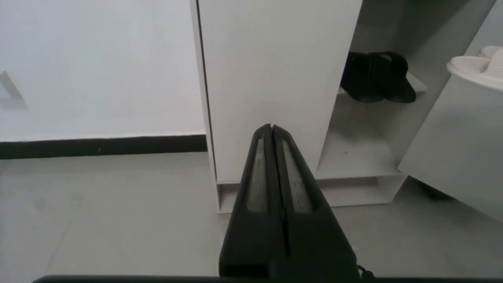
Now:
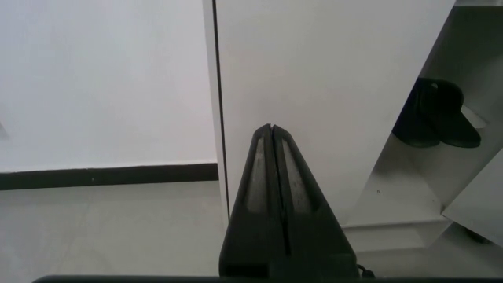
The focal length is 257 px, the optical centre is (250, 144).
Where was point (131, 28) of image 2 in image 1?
[135, 11]
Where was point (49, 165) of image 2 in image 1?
[62, 135]
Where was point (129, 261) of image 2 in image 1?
[133, 213]
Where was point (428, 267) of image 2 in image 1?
[389, 217]
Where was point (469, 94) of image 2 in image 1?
[414, 65]
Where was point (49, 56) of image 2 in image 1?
[67, 35]
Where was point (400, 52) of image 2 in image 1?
[333, 17]
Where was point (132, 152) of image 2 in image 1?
[134, 123]
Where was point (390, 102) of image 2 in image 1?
[332, 58]
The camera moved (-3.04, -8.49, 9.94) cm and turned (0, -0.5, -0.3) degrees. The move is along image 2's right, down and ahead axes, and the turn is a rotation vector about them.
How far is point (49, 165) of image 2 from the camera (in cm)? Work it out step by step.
In image 1: (62, 135)
Lens distortion: small
With the camera's turn undone = (62, 135) rotated by (0, 0.5, 0.3) degrees = (65, 134)
Parallax in y = 134 − 165 = -31 px
Pixels from centre = 134 − 144 = -10 px
Depth = (focal length × move down − pixels from centre × move ahead) ÷ parallax = (257 × (-8.49) − (-10) × 9.94) ÷ (-31) = (-2181.93 − (-99.4)) ÷ (-31) = -2082.53 ÷ (-31) = 67.2 cm
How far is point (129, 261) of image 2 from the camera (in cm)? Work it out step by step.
In image 1: (133, 213)
Lens distortion: small
With the camera's turn undone = (133, 213) rotated by (0, 0.5, 0.3) degrees = (135, 212)
Parallax in y = 212 − 261 = -49 px
Pixels from centre = 212 − 144 = 68 px
Depth = (focal length × move down − pixels from centre × move ahead) ÷ parallax = (257 × (-8.49) − 68 × 9.94) ÷ (-49) = (-2181.93 − 675.92) ÷ (-49) = -2857.85 ÷ (-49) = 58.3 cm
